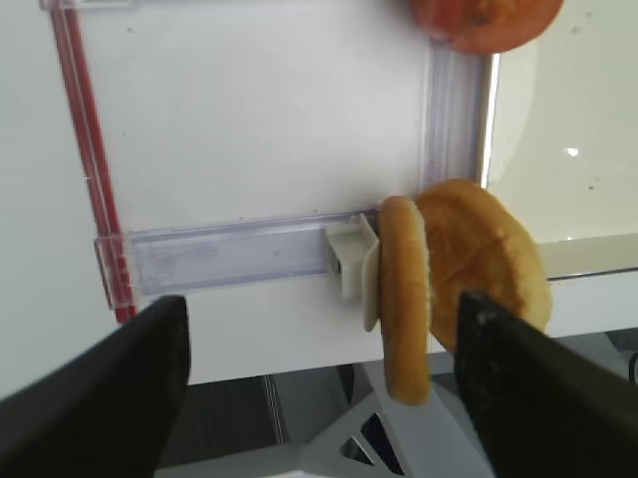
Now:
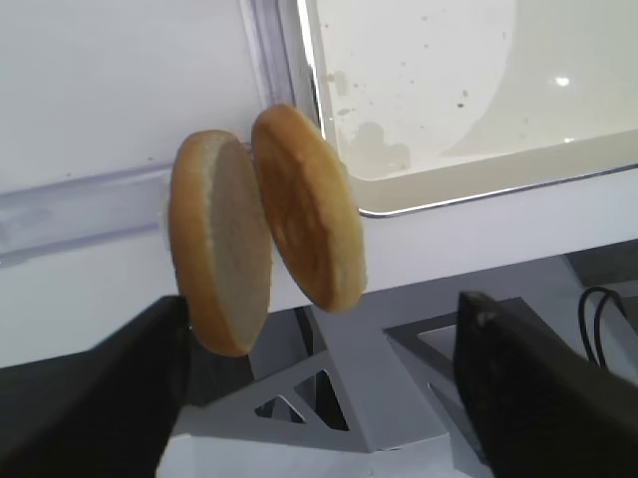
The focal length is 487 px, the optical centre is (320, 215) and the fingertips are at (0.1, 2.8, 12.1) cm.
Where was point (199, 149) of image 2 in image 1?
[411, 218]
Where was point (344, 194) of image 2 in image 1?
[542, 272]
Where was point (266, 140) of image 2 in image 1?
[447, 211]
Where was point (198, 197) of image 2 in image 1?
[421, 264]
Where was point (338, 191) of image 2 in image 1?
[537, 269]
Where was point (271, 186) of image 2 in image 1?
[438, 250]
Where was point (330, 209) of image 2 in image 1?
[529, 284]
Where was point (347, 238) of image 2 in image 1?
[540, 310]
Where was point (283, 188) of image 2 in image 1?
[460, 255]
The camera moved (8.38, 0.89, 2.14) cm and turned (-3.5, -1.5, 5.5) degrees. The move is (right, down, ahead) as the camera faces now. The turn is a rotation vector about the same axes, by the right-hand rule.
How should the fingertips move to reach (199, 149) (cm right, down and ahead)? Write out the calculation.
In image 1: (411, 218)
Lens distortion: small
Without the rotation = (411, 218) rotated by (3.5, 1.5, -5.5) degrees = (423, 179)
Shift in x = 423 - 199 = 224 px
Pixels from centre = 423 - 320 = 103 px
Depth = (focal length × move right - pixels from centre × move ahead) / shift = (487 × 8.38 - 103 × 2.14) / 224 = (4081.06 - 220.42) / 224 = 3860.64 / 224 = 17.2 cm
Right of the camera = (x - centre x) × depth / focal length = (199 - 320) × 17.2 / 487 = -4.3 cm
Down from the camera = (y - centre y) × depth / focal length = (149 - 215) × 17.2 / 487 = -2.3 cm
Offset = (right, down, depth) - fingertips = (-4.3, -2.3, 17.2) - (0.1, 2.8, 12.1) = (-4.4, -5.1, 5.1) cm
Between the fingers? no
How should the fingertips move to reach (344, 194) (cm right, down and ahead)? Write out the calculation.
In image 1: (542, 272)
Lens distortion: small
Without the rotation = (542, 272) rotated by (3.5, 1.5, -5.5) degrees = (560, 220)
Shift in x = 560 - 344 = 216 px
Pixels from centre = 560 - 320 = 240 px
Depth = (focal length × move right - pixels from centre × move ahead) / shift = (487 × 8.38 - 240 × 2.14) / 216 = (4081.06 - 513.6) / 216 = 3567.46 / 216 = 16.5 cm
Right of the camera = (x - centre x) × depth / focal length = (344 - 320) × 16.5 / 487 = 0.8 cm
Down from the camera = (y - centre y) × depth / focal length = (194 - 215) × 16.5 / 487 = -0.7 cm
Offset = (right, down, depth) - fingertips = (0.8, -0.7, 16.5) - (0.1, 2.8, 12.1) = (0.7, -3.5, 4.4) cm
Between the fingers? no
